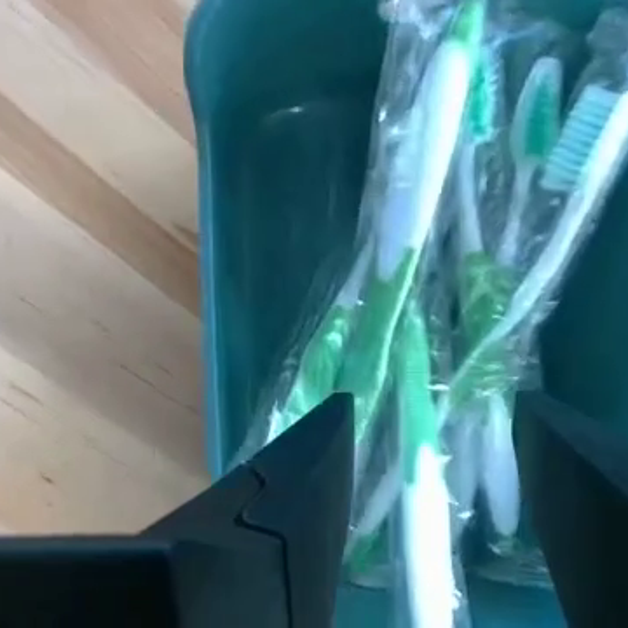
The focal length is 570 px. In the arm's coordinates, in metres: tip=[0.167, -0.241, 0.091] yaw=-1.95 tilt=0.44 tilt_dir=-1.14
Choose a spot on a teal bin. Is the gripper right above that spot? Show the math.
Teal bin: at (239, 227)
Where the gripper would land: (368, 370)
Offset right in the image: about -0.033 m
Offset up in the image: about 0.043 m
Image right, in the arm's axes = (cos(yaw), sin(yaw)) = (cos(-1.95), sin(-1.95)) = (-0.370, -0.929)
Image up, in the arm's axes = (-sin(yaw), cos(yaw)) = (0.929, -0.370)
Move = offset right * image right + offset up * image up = -0.033 * (-0.370, -0.929) + 0.043 * (0.929, -0.370) = (0.052, 0.015) m
Goal = tip + move = (0.167, -0.241) + (0.052, 0.015) = (0.219, -0.226) m
Length of the move = sqrt(0.052^2 + 0.015^2) = 0.054 m
Lined up (within 0.02 m)? 0.054 >= 0.02, so no
